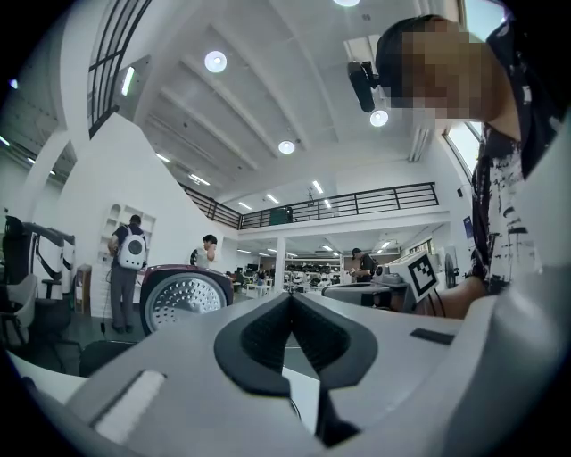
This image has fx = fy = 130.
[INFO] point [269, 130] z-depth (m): 4.83
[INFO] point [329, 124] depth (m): 4.22
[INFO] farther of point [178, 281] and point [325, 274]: point [325, 274]
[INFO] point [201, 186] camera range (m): 7.42
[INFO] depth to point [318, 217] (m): 4.61
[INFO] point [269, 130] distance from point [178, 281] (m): 6.13
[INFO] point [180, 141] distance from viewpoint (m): 4.57
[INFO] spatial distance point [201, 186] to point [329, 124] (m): 7.78
